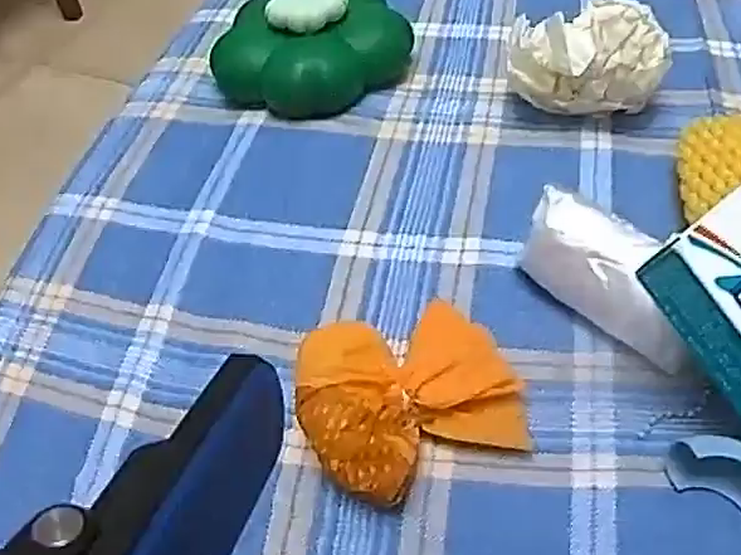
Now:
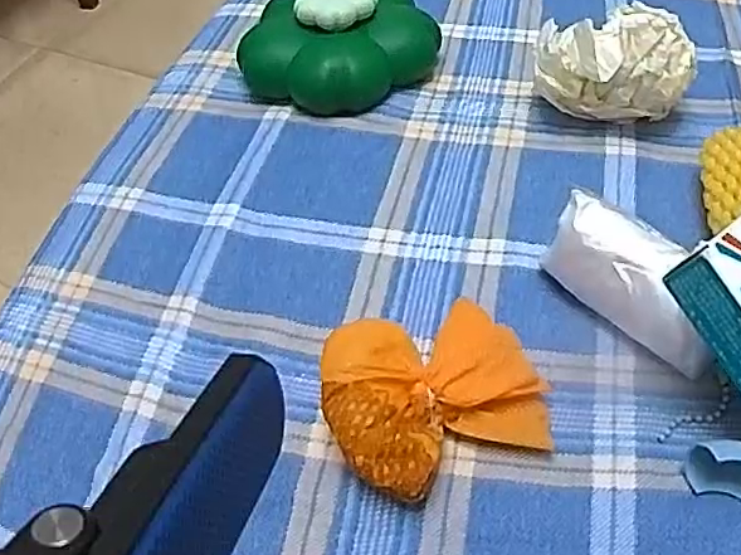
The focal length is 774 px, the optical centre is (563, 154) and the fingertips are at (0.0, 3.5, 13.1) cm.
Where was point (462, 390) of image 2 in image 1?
[437, 391]
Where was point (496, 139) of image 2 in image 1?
[471, 136]
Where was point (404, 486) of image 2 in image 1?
[380, 489]
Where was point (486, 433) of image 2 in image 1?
[463, 434]
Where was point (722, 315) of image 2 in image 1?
[697, 308]
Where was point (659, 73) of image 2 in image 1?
[633, 65]
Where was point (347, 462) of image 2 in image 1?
[323, 467]
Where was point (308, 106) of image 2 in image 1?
[282, 109]
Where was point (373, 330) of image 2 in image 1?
[347, 333]
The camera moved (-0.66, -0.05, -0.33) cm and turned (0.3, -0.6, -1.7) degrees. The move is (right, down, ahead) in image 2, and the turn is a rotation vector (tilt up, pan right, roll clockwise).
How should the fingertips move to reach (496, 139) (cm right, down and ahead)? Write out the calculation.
Match in image 1: (471, 136)
Lens distortion: small
Without the rotation = (471, 136) rotated by (-0.3, 0.6, 1.7) degrees = (480, 137)
Disparity in x = 480 − 496 = -16 px
Pixels from centre = 480 − 563 = -83 px
Depth = (focal length × move right − pixels from centre × move ahead) ÷ disparity = (774 × (-0.66) − (-83) × (-0.33)) ÷ (-16) = (-510.84 − 27.39) ÷ (-16) = -538.23 ÷ (-16) = 33.6 cm
Right of the camera = (x − centre x) × depth ÷ focal length = (496 − 563) × 33.6 ÷ 774 = -2.9 cm
Down from the camera = (y − centre y) × depth ÷ focal length = (139 − 154) × 33.6 ÷ 774 = -0.7 cm
From the fingertips = (right, down, depth) − fingertips = (-2.9, -0.7, 33.6) − (0.0, 3.5, 13.1) = (-2.9, -4.2, 20.5) cm
Would closing now pinch that exact spot? no
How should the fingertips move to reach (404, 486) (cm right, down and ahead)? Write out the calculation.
Match in image 1: (380, 489)
Lens distortion: too large to triangulate
Estimated depth ≈ 19.1 cm
Right of the camera ≈ -4.3 cm
Down from the camera ≈ 8.9 cm
From the fingertips = (right, down, depth) − fingertips = (-4.3, 8.9, 19.1) − (0.0, 3.5, 13.1) = (-4.3, 5.4, 6.0) cm
Would closing now pinch that exact spot? no
